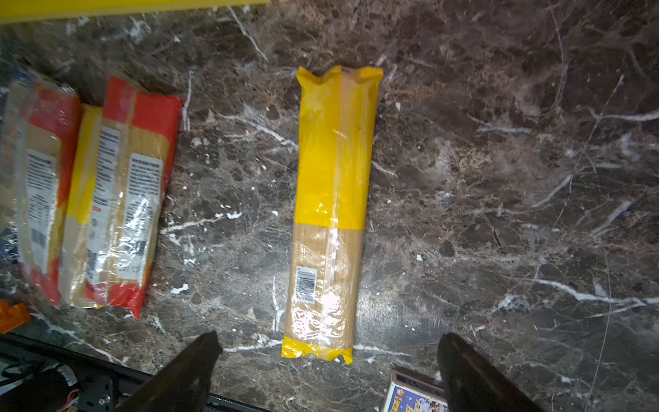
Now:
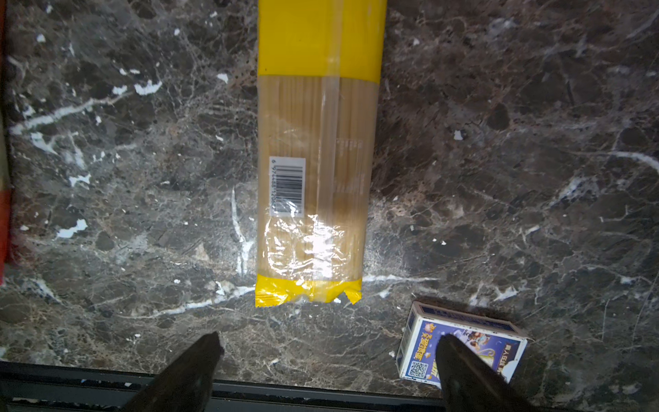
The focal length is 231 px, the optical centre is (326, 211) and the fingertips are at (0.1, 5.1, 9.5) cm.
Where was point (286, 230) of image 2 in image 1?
[303, 310]
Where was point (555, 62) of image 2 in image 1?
[483, 218]
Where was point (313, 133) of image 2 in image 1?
[322, 256]
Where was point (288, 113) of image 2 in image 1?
[308, 244]
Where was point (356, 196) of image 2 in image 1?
[347, 295]
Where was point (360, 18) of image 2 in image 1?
[350, 198]
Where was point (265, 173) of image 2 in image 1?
[293, 275]
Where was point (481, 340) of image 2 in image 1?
[440, 409]
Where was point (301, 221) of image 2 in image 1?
[312, 306]
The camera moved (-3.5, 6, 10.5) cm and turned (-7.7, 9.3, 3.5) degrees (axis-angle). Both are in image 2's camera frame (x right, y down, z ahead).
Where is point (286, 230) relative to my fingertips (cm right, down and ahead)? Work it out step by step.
Match in image 1: (303, 310)
Lens distortion: small, but non-square pixels can throw off triangulation
Estimated depth ≈ 16.4 cm
Right of the camera ≈ -2.8 cm
Down from the camera ≈ 1.2 cm
Offset = (right, down, depth) - fingertips = (-2.8, 1.2, 16.4) - (0.1, 5.1, 9.5) = (-2.9, -3.9, 6.9) cm
Between the fingers? no
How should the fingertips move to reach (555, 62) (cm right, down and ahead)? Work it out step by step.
Match in image 1: (483, 218)
Lens distortion: small
With the camera's turn undone = (483, 218) rotated by (7.7, -9.3, -3.5) degrees = (433, 180)
Shift in x = 433 - 555 = -122 px
Pixels from centre = 433 - 326 = 107 px
Depth = (focal length × move right - pixels from centre × move ahead) / shift = (231 × (-3.5) - 107 × 10.5) / (-122) = (-808.5 - 1123.5) / (-122) = -1932 / (-122) = 15.8 cm
Right of the camera ≈ 15.7 cm
Down from the camera ≈ -9.6 cm
Offset = (right, down, depth) - fingertips = (15.7, -9.6, 15.8) - (0.1, 5.1, 9.5) = (15.6, -14.7, 6.3) cm
Between the fingers? no
